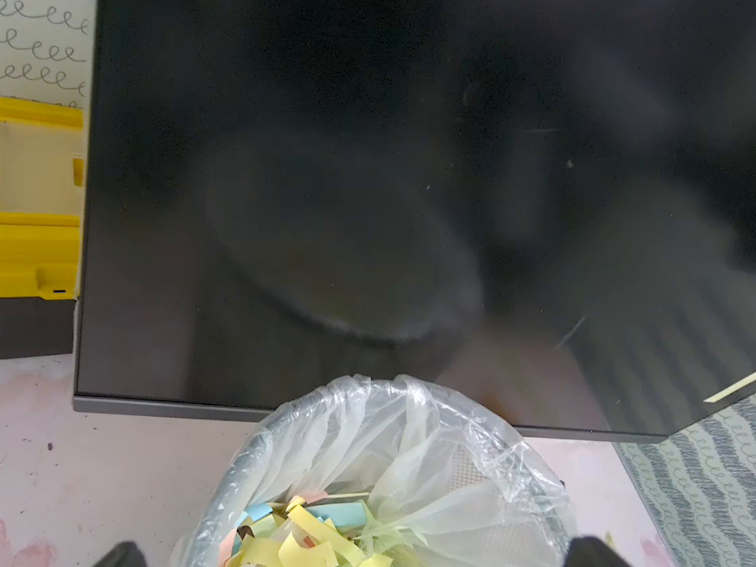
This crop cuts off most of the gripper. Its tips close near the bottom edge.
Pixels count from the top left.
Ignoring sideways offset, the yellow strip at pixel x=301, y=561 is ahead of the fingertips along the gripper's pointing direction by 0.164 meters.
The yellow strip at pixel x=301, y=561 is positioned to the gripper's left.
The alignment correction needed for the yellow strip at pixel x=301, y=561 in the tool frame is 0.043 meters to the left and 0.228 meters down.
